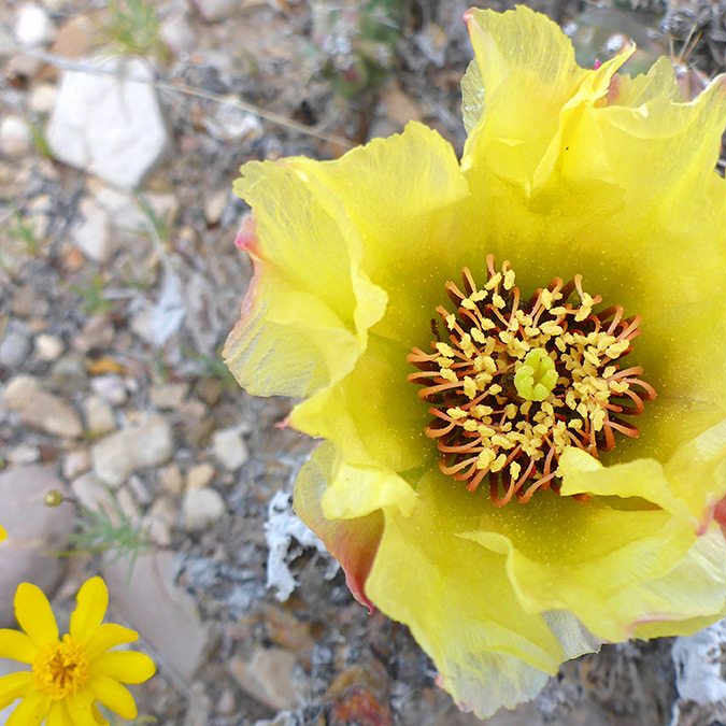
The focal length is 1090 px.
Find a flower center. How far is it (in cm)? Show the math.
Location: (527, 382)
Opposite edges: (437, 440), (637, 315)
Span in the image = √((637 − 437)² + (440 − 315)²) = 236 px
Physical span ≈ 2.9 cm
Depth = focal length × physical span ÷ span in the image = 1090 × 2.9 ÷ 236 = 13.4 cm
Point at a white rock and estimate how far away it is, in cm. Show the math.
Location: (109, 122)
Opposite edges: (95, 60), (124, 186)
Span in the image = √((124 − 95)² + (186 − 60)²) = 129 px
Physical span ≈ 2.3 cm
Depth = focal length × physical span ÷ span in the image = 1090 × 2.3 ÷ 129 = 19.4 cm
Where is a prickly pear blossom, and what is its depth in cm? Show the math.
Location: (527, 357)
Opposite edges: (511, 701), (543, 18)
Span in the image = √((543 − 511)² + (701 − 18)²) = 684 px
Physical span ≈ 7.7 cm
Depth = focal length × physical span ÷ span in the image = 1090 × 7.7 ÷ 684 = 12.3 cm
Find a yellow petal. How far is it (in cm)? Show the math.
Location: (460, 601)
Opposite edges: (394, 507), (521, 700)
Span in the image = √((521 − 394)² + (700 − 507)²) = 231 px
Physical span ≈ 2.5 cm
Depth = focal length × physical span ÷ span in the image = 1090 × 2.5 ÷ 231 = 11.8 cm
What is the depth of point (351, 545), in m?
0.119
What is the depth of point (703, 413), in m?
0.127
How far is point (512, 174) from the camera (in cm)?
12.8
